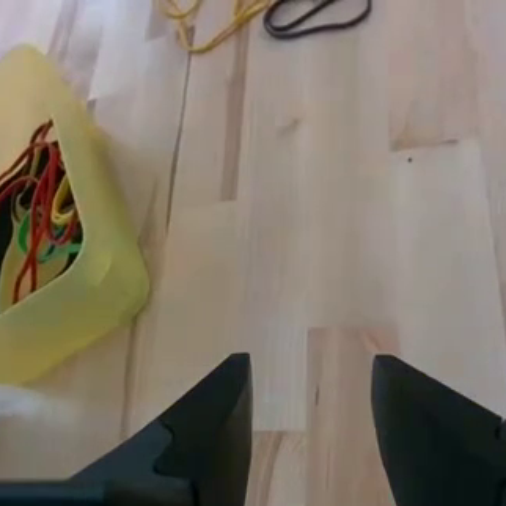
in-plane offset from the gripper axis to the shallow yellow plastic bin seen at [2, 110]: left 19.0 cm; up 5.1 cm
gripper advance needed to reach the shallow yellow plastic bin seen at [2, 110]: 26.4 cm
